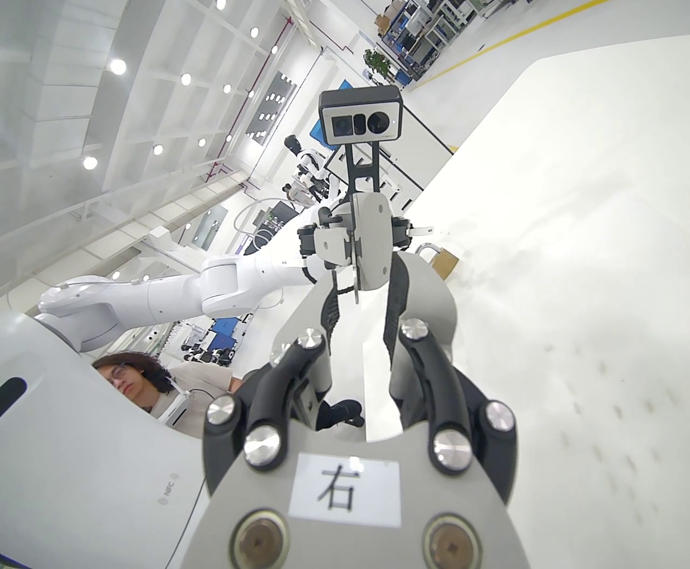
From the camera's viewpoint, the farther of the point at (x=432, y=80) and the point at (x=551, y=54) is the point at (x=432, y=80).
In this image, the depth of the point at (x=449, y=41) is roughly 15 feet.
The point at (x=145, y=15) has a depth from the camera of 9 feet.
The direct distance between the point at (x=443, y=318) and the point at (x=432, y=80) works out to 19 feet.
